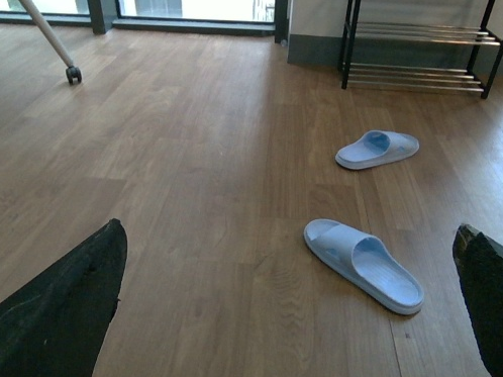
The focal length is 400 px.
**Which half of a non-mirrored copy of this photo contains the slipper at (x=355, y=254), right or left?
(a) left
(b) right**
(b)

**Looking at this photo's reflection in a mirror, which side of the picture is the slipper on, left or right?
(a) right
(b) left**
(b)

